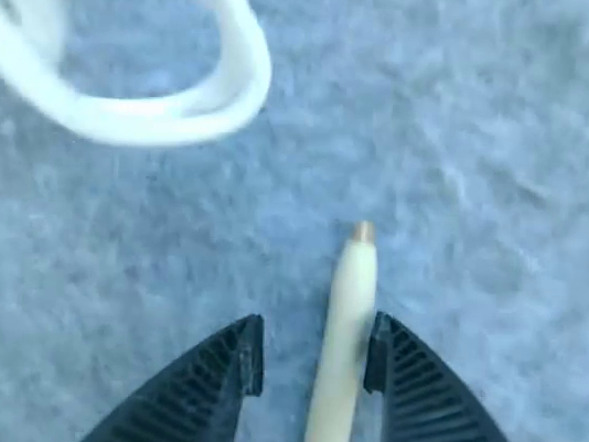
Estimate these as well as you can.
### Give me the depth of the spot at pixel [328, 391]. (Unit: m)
0.124 m

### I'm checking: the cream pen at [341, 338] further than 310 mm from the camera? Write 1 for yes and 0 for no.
0

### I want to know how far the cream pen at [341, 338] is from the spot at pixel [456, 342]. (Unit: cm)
2.9 cm

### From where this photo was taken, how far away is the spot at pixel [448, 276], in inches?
4.9 in

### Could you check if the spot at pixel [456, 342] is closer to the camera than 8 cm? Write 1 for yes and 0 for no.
0

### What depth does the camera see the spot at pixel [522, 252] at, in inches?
4.8 in

